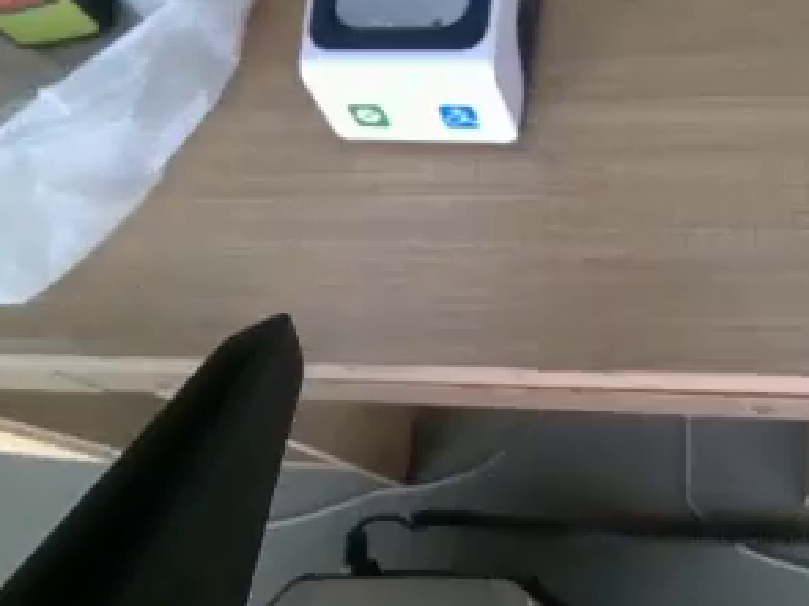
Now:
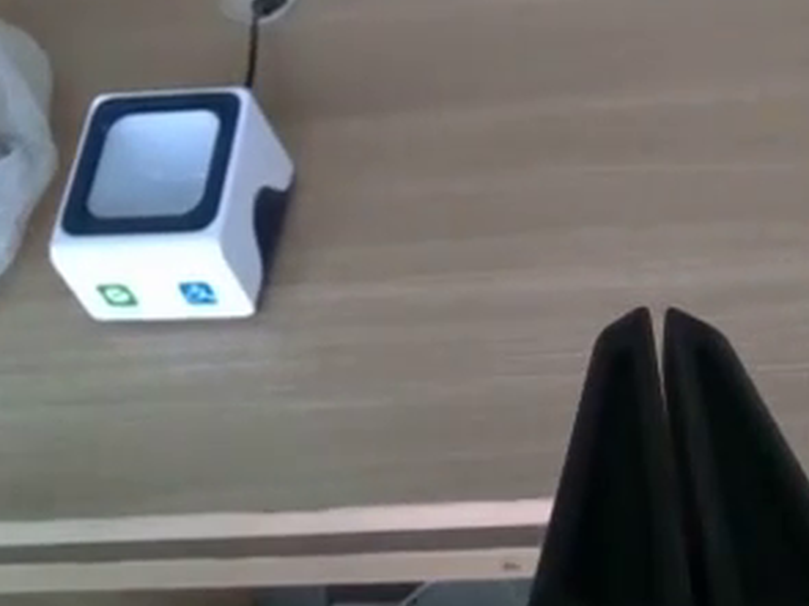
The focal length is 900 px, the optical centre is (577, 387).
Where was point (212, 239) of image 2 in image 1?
[482, 60]
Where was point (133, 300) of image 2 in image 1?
[385, 121]
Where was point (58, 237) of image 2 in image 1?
[309, 50]
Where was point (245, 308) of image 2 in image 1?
[509, 134]
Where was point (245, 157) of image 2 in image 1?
out of view
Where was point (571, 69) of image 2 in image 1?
out of view
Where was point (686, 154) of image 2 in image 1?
out of view
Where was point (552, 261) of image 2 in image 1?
out of view
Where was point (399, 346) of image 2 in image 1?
[678, 186]
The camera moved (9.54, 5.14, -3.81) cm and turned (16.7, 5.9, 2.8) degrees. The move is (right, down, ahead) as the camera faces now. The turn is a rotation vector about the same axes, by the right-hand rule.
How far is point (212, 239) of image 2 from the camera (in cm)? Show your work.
Same point in image 1: (482, 60)
Lens distortion: small
With the camera's turn undone = (482, 60) rotated by (-16.7, -5.9, -2.8) degrees = (386, 340)
Disparity in x = 386 - 212 = 174 px
Pixels from centre = 386 - 577 = -191 px
Depth = (focal length * move right - pixels from centre * move ahead) / disparity = (900 * 9.54 - (-191) * (-3.81)) / 174 = (8586 - 727.71) / 174 = 7858.29 / 174 = 45.2 cm
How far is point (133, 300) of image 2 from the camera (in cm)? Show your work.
Same point in image 1: (385, 121)
Lens distortion: small
With the camera's turn undone = (385, 121) rotated by (-16.7, -5.9, -2.8) degrees = (289, 399)
Disparity in x = 289 - 133 = 156 px
Pixels from centre = 289 - 577 = -288 px
Depth = (focal length * move right - pixels from centre * move ahead) / disparity = (900 * 9.54 - (-288) * (-3.81)) / 156 = (8586 - 1097.28) / 156 = 7488.72 / 156 = 48.0 cm
